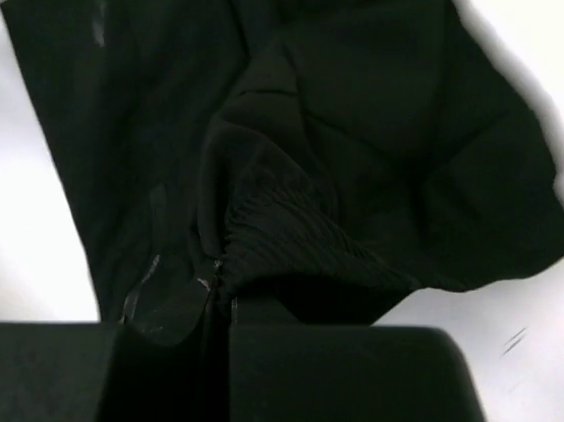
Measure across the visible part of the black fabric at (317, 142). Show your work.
True span ≈ 36.9 cm
Opposite edges: (48, 142), (544, 142)
Span in the image = 544 − 48 = 496 px
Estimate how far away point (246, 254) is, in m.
0.12
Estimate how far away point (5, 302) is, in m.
0.35
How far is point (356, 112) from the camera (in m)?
0.26
